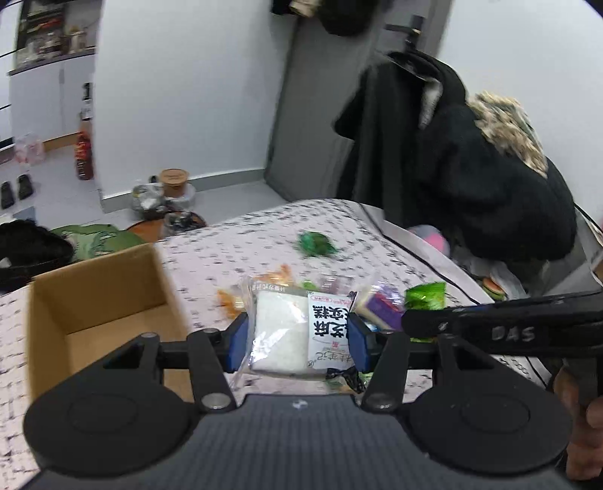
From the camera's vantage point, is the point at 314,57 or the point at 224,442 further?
the point at 314,57

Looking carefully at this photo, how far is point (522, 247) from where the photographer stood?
0.416 metres

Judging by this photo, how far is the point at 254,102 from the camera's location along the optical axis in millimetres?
1273

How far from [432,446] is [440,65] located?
735 mm

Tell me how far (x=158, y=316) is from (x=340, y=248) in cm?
29.9

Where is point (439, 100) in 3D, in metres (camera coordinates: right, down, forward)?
(0.306, -0.328, 0.488)

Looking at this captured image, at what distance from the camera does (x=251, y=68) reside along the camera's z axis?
113.4 cm

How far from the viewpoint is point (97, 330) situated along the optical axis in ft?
0.855

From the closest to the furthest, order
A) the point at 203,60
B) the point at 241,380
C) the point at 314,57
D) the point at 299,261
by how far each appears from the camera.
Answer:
the point at 241,380
the point at 299,261
the point at 203,60
the point at 314,57

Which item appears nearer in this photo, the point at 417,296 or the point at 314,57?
the point at 417,296

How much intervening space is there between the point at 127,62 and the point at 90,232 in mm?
747

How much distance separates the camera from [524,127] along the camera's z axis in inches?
15.25

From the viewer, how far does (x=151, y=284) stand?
283mm

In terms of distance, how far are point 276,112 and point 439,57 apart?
36.63 inches

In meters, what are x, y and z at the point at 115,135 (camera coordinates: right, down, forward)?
(-0.802, -0.508, 0.961)

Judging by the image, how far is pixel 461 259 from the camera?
0.536 metres

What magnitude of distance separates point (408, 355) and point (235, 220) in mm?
422

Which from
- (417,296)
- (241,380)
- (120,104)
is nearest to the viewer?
(417,296)

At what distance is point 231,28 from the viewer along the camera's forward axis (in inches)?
36.51

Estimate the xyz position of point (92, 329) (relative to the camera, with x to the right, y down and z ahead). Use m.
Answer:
(-0.247, 0.093, 0.260)

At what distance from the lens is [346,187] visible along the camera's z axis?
755 mm

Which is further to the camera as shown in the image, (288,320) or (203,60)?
(203,60)

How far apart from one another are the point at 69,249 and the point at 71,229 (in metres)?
0.269
